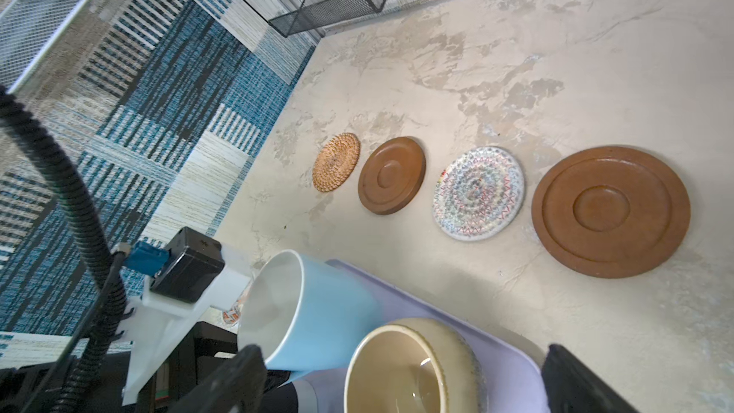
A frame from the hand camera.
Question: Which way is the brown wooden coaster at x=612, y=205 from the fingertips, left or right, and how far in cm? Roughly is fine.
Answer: right: 18

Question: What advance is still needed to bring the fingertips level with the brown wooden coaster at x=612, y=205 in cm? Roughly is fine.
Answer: 16

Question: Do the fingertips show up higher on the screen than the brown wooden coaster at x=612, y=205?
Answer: no

